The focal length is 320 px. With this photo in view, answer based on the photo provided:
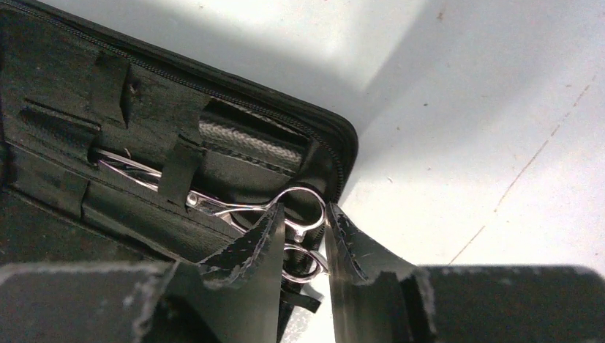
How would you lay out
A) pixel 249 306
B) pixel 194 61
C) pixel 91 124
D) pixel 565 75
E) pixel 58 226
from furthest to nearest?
pixel 58 226 > pixel 91 124 > pixel 194 61 > pixel 565 75 > pixel 249 306

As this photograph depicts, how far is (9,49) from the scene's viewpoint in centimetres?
17.5

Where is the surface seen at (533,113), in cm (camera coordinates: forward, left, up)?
(13.0, -9.7, 2.4)

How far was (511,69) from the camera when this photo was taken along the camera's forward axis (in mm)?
127

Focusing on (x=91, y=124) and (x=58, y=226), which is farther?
(x=58, y=226)

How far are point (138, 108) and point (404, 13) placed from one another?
13.9cm

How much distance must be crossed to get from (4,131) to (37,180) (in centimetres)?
3.3

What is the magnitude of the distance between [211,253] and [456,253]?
0.447ft

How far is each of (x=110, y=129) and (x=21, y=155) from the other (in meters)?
0.066

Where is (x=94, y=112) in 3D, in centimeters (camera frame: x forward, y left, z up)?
(17.6, 11.7, 3.3)

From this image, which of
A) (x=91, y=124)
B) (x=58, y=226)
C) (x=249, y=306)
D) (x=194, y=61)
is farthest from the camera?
(x=58, y=226)

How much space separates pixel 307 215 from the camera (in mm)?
163

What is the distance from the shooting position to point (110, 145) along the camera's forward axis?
18.5cm

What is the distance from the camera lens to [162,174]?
6.81 inches

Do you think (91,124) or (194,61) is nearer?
(194,61)

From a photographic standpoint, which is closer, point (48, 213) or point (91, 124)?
point (91, 124)

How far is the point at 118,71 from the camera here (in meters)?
0.160

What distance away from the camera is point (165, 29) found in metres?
0.158

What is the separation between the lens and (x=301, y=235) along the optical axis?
16.7 centimetres

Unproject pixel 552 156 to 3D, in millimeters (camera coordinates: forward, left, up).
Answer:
(134, -108, 7)

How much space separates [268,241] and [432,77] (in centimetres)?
9.9

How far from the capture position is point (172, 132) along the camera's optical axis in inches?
6.63
